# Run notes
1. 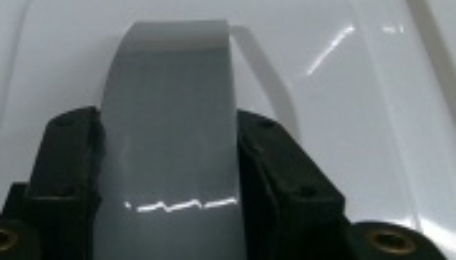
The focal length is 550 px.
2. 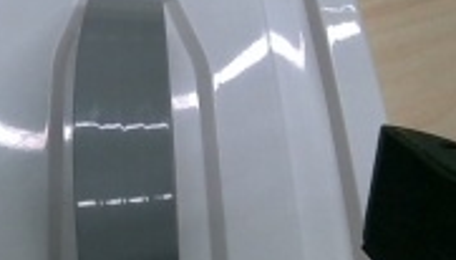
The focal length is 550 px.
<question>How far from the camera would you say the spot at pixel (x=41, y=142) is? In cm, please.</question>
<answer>16.6 cm.</answer>
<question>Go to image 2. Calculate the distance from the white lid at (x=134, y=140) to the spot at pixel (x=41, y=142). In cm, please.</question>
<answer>5.3 cm.</answer>
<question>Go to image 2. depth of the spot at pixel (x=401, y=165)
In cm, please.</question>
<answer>9.3 cm.</answer>
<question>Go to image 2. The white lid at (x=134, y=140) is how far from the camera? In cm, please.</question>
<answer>12.8 cm.</answer>
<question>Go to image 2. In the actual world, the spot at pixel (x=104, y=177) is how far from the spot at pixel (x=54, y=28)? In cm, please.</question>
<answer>8.2 cm.</answer>
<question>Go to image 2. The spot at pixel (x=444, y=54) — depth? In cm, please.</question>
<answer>23.0 cm.</answer>
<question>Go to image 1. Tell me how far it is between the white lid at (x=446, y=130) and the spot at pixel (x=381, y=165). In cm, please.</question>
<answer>2.9 cm.</answer>
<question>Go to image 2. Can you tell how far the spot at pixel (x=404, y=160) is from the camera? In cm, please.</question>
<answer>9.3 cm.</answer>
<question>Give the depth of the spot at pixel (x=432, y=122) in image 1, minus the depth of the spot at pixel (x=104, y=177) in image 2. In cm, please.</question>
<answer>7.7 cm.</answer>
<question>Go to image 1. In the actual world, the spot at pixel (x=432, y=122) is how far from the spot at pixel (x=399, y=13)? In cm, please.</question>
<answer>4.3 cm.</answer>
